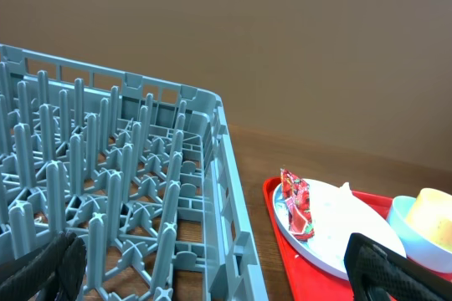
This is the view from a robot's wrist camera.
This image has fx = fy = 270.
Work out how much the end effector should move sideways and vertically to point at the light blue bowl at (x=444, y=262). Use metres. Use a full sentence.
The end effector points straight at the light blue bowl after shifting 0.295 m right and 0.208 m down.
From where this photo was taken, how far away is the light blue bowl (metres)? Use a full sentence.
The estimated depth of the light blue bowl from the camera is 0.345 m.
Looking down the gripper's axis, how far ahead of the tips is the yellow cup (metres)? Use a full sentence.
The forward distance from the fingertips along the gripper's pointing direction to the yellow cup is 0.193 m.
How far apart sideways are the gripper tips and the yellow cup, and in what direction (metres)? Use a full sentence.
In the left-right direction, the yellow cup is displaced from the claw by 0.283 m right.
